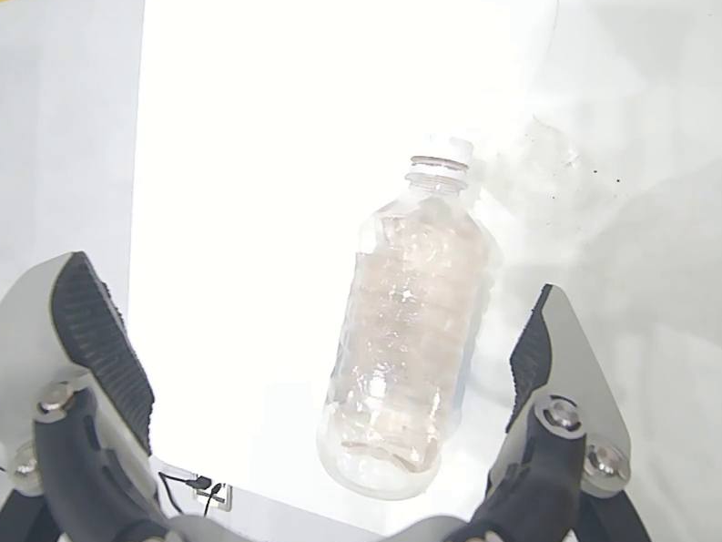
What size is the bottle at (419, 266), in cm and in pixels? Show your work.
Real size: about 18.0 cm
Opposite edges: (372, 495), (446, 140)
Size in the image = sqrt((446 - 372)^2 + (495 - 140)^2) = 363 px
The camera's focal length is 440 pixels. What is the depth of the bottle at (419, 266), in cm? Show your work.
Distance from the camera = focal length * real size / size in the image = 440 * 18.0 / 363 = 21.8 cm
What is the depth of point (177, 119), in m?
0.32
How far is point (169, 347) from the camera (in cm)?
32.9
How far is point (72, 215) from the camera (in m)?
1.17
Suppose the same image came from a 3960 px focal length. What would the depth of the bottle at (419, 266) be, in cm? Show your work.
Distance from the camera = focal length * real size / size in the image = 3960 * 18.0 / 363 = 196.4 cm
